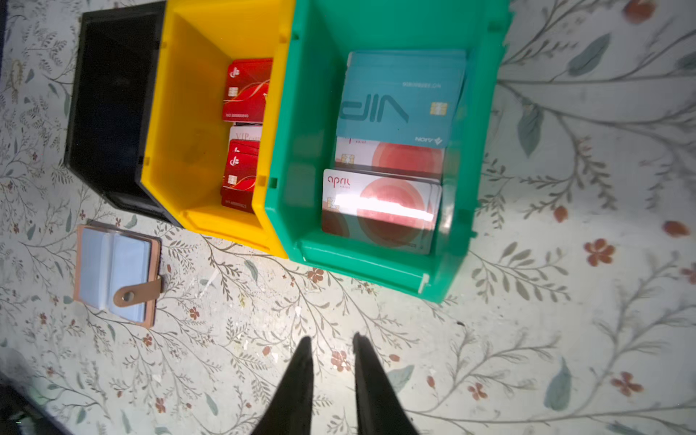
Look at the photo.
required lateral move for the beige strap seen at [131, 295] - left
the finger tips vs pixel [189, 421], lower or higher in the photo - higher
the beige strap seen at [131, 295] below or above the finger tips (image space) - above
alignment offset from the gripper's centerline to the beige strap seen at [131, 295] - left 0.227m, then down 0.107m
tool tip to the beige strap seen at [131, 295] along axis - 0.137m
